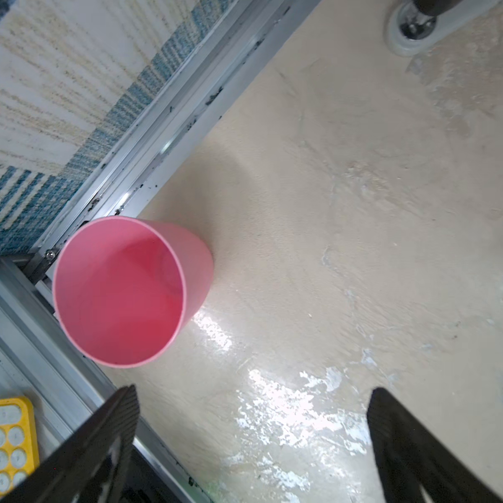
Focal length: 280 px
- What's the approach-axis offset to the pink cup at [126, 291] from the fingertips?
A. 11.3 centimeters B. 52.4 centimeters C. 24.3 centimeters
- A
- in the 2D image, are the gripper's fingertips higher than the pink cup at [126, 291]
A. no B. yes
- A
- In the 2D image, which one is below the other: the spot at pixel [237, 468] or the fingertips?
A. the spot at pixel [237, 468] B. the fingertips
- A
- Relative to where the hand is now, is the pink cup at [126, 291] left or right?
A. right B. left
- B
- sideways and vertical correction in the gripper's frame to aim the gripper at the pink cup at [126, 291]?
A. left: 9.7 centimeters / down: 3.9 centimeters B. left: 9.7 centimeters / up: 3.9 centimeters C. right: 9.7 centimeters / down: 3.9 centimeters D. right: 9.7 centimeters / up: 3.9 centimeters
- A
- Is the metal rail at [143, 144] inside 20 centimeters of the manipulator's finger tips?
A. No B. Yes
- A
